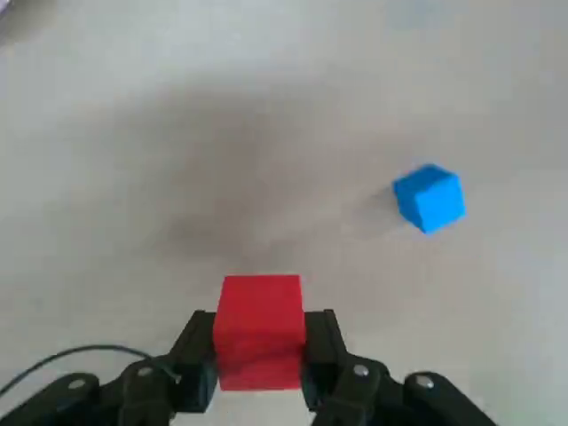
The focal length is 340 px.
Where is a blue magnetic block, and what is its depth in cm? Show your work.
Location: (430, 198)
Edges: (399, 213), (461, 183)
Size in pixels = sqrt((461 - 399)**2 + (213 - 183)**2) = 69 px
Physical size ~ 5.3 cm
Depth = focal length * physical size / size in pixels = 340 * 5.3 / 69 = 26.1 cm
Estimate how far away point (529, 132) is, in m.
0.284
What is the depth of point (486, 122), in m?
0.272
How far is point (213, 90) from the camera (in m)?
0.222
